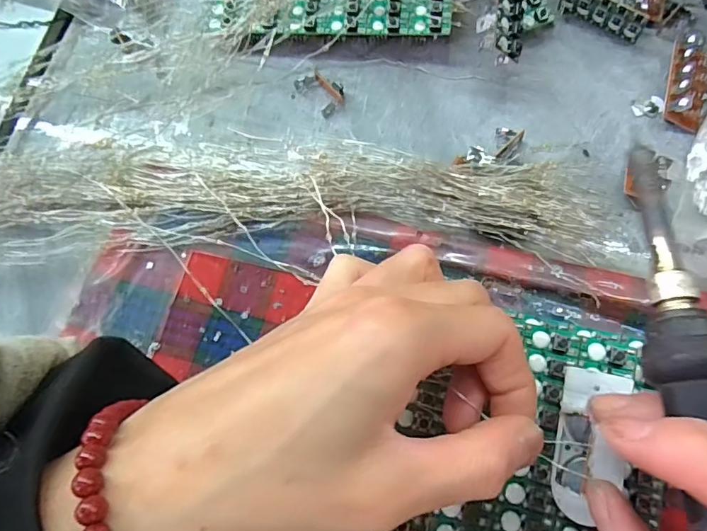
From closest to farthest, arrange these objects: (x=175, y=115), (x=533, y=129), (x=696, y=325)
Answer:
1. (x=696, y=325)
2. (x=533, y=129)
3. (x=175, y=115)

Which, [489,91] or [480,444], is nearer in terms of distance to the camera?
[480,444]

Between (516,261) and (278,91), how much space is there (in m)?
0.155

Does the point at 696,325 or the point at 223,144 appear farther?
the point at 223,144

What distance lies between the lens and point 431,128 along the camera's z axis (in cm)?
25.7

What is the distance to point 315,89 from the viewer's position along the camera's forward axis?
0.271m

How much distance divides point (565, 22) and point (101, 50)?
255 millimetres

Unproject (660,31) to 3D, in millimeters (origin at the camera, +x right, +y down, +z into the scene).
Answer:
(167, -127, 248)

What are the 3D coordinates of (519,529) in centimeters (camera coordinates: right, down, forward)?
(6.1, 9.5, 18.1)

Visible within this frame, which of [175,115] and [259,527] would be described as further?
[175,115]

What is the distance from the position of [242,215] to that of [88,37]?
0.146 metres

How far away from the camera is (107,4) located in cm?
28.7

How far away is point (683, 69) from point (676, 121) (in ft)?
0.086

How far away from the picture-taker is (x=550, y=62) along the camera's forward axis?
25.4 centimetres

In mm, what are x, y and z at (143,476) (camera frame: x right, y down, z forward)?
(-46, 47, 124)

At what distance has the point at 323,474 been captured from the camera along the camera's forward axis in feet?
0.402

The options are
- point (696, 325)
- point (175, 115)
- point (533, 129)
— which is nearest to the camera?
point (696, 325)

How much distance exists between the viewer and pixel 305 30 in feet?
0.870

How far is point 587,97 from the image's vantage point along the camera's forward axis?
0.246 m

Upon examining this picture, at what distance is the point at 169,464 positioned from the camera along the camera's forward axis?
0.123 meters

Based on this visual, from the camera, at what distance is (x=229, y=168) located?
25.3 cm

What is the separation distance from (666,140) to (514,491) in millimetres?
184

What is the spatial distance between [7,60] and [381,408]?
29.2 cm
